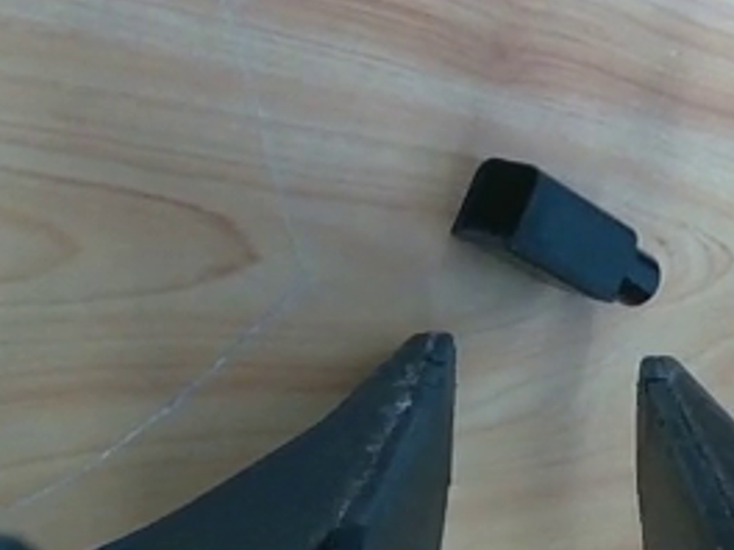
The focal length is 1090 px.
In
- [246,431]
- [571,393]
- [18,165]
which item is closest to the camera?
[18,165]

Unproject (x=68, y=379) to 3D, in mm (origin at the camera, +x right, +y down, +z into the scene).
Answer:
(-32, 11, 126)

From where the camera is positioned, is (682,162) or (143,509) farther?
(682,162)

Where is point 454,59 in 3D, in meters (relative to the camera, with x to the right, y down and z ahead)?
(0.012, -0.029, 0.146)

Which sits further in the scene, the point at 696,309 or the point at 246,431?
the point at 696,309

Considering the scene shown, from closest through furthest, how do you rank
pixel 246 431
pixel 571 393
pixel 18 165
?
pixel 18 165 < pixel 246 431 < pixel 571 393

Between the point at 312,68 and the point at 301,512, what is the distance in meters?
0.063

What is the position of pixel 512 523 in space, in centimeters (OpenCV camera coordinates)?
(2.3, 3.9, 16.9)

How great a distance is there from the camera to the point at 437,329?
0.153m

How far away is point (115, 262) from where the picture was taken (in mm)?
126

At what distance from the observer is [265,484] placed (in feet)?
0.318

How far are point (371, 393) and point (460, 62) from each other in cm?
4.9

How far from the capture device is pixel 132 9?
0.398 feet

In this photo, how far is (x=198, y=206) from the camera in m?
0.130

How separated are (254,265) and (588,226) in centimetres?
4.6

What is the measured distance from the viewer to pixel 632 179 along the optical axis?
16.9cm

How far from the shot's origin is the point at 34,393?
0.407 ft

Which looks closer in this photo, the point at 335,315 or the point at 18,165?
the point at 18,165

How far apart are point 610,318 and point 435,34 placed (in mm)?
57

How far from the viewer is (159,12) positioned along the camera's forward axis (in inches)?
4.84

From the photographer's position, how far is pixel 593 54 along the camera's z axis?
0.524 ft

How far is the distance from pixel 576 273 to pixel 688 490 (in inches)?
2.40

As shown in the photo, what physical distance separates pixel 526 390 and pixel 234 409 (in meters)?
0.049
